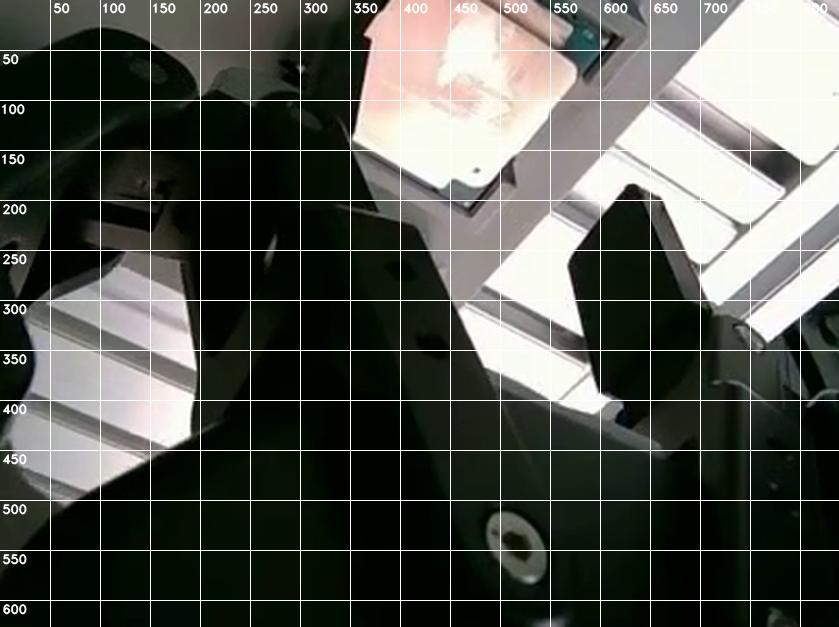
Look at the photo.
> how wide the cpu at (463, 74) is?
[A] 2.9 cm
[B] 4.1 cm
[B]
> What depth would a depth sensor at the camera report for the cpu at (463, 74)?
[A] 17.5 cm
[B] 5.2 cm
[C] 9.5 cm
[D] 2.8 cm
[A]
